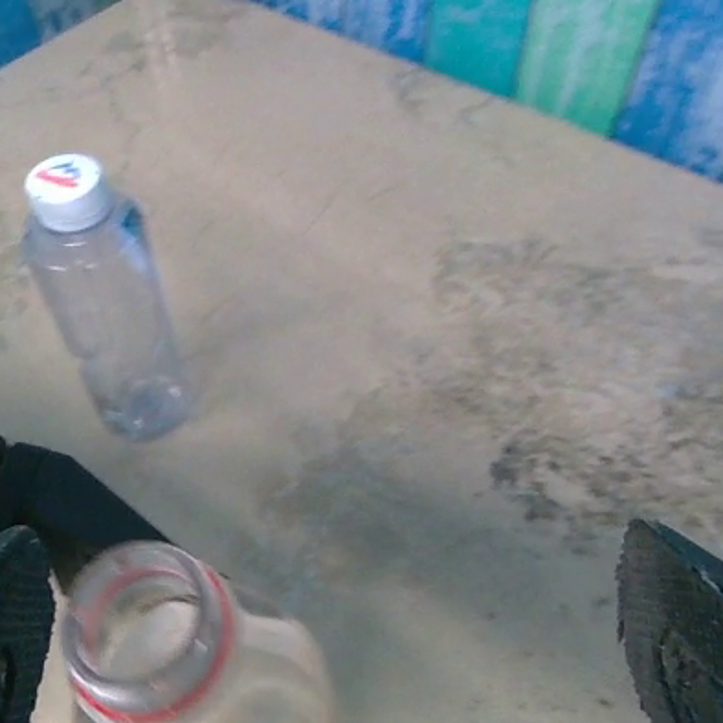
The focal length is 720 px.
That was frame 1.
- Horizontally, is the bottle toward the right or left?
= left
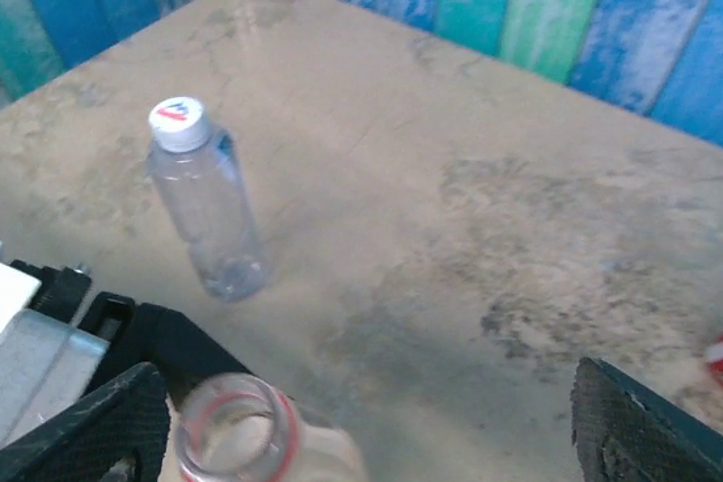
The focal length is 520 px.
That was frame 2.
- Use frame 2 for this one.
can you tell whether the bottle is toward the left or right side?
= left
